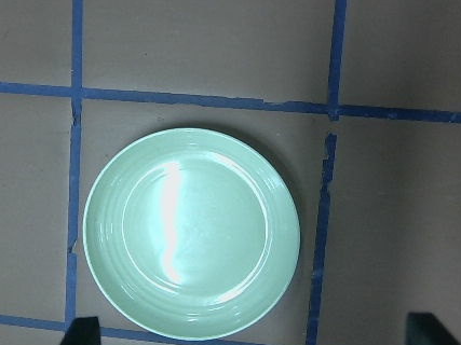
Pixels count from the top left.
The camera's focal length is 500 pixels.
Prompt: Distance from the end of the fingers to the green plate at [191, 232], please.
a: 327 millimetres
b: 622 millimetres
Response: a

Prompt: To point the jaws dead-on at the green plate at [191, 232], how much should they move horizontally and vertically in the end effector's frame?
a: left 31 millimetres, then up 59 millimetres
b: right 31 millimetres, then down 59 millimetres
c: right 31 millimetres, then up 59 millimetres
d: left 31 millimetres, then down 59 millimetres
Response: d

